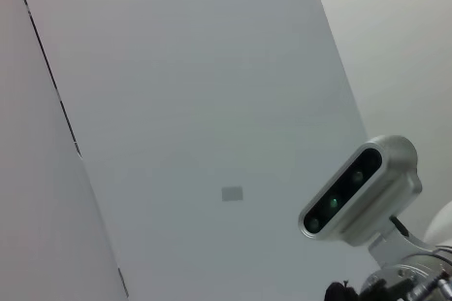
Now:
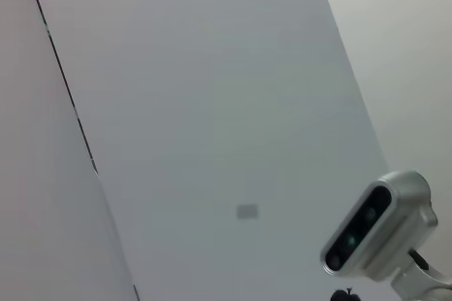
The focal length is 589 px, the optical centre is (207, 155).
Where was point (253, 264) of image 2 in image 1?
[237, 248]
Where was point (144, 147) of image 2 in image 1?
[128, 130]
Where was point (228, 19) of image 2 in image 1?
[214, 2]
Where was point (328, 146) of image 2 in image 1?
[313, 130]
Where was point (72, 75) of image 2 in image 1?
[56, 56]
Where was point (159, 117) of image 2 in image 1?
[144, 101]
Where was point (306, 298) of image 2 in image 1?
[289, 282]
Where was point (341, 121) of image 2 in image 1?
[327, 106]
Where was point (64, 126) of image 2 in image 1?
[47, 108]
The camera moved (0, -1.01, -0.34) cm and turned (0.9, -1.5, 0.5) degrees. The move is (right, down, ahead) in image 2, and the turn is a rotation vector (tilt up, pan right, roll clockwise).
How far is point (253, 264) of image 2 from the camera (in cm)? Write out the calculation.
Match in image 1: (237, 248)
Lens distortion: small
With the camera's turn undone = (237, 248) rotated by (-0.9, 1.5, -0.5) degrees = (253, 257)
Disparity in y = 257 - 264 = -7 px, too small to triangulate
Depth: about 86.6 cm
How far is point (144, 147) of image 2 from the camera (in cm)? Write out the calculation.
Match in image 1: (128, 130)
Lens distortion: small
With the camera's turn undone = (128, 130) rotated by (-0.9, 1.5, -0.5) degrees = (144, 140)
Disparity in y = 140 - 147 = -7 px, too small to triangulate
Depth: about 89.2 cm
